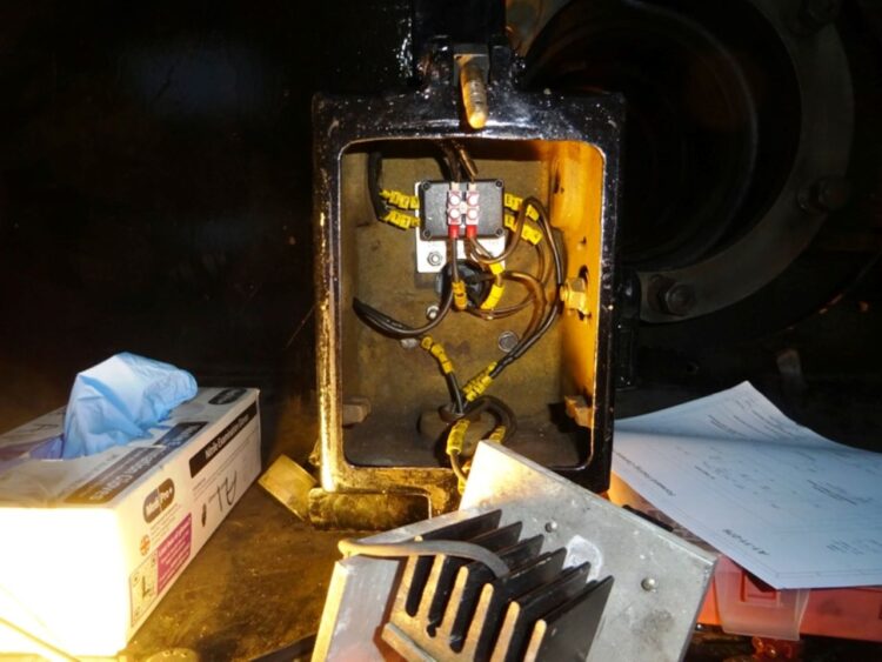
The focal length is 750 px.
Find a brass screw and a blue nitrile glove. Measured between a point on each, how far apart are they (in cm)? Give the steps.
Brass screw: pixel (474, 94), depth ≈ 48.7 cm
Blue nitrile glove: pixel (121, 402), depth ≈ 61.0 cm
Difference in the image plane ≈ 35.2 cm
Depth difference = 61.0 - 48.7 = 12.3 cm
Straight-line distance = sqrt(difference in the image plane^2 + depth difference^2) = sqrt(35.2^2 + 12.3^2) = 37.3 cm
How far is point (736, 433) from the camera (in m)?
0.764
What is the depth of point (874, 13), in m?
0.841
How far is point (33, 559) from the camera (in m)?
0.495
